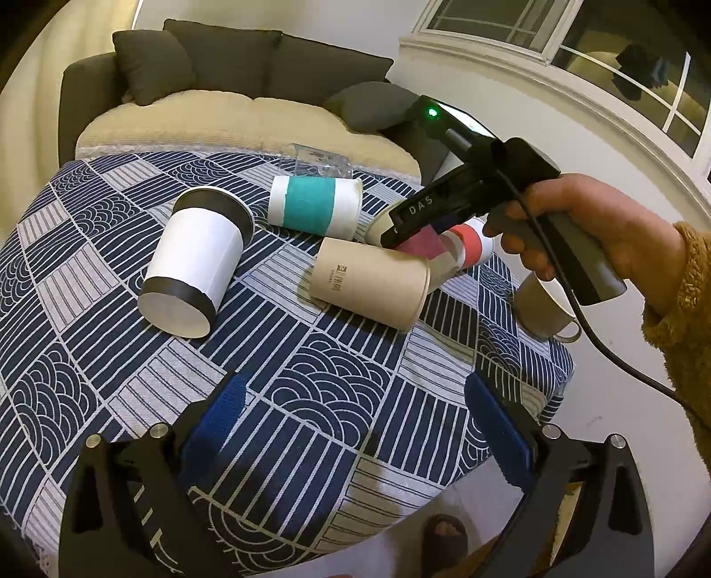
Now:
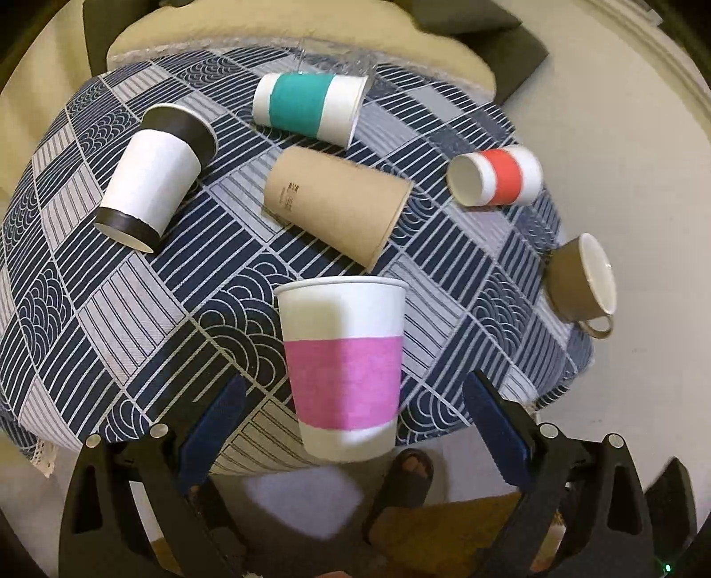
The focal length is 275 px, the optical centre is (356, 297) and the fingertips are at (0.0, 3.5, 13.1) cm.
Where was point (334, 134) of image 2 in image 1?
[338, 230]
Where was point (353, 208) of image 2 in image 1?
[392, 282]
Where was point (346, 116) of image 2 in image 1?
[350, 213]
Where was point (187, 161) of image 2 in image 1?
[237, 242]
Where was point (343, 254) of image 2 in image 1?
[381, 323]
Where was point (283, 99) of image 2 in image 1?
[296, 199]
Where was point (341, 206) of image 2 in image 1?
[381, 282]
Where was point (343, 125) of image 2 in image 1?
[347, 222]
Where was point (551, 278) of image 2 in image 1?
[519, 313]
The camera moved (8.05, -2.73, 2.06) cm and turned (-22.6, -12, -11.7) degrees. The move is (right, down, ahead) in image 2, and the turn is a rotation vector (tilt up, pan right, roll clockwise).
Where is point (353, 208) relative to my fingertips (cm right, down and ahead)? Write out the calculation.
Same point in image 1: (392, 282)
Lens distortion: small
With the camera's turn undone = (392, 282) rotated by (22.6, 12, 11.7) degrees = (476, 177)
Shift in x = 476 − 353 = 123 px
Pixels from centre = 476 − 356 = 120 px
Depth = (focal length × move right − pixels from centre × move ahead) ÷ shift = (275 × 8.05 − 120 × 2.06) ÷ 123 = (2213.75 − 247.2) ÷ 123 = 1966.55 ÷ 123 = 16.0 cm
Right of the camera ≈ -0.2 cm
Down from the camera ≈ -5.3 cm
From the fingertips = (right, down, depth) − fingertips = (-0.2, -5.3, 16.0) − (0.0, 3.5, 13.1) = (-0.2, -8.8, 2.9) cm
Would closing now pinch that exact spot? no
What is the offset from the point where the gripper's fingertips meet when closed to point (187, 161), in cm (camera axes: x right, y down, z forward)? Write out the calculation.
Same point in image 1: (237, 242)
Lens distortion: too large to triangulate
Depth ≈ 14.0 cm
Right of the camera ≈ -11.2 cm
Down from the camera ≈ -9.0 cm
From the fingertips = (right, down, depth) − fingertips = (-11.2, -9.0, 14.0) − (0.0, 3.5, 13.1) = (-11.2, -12.5, 0.9) cm
Would closing now pinch that exact spot? no
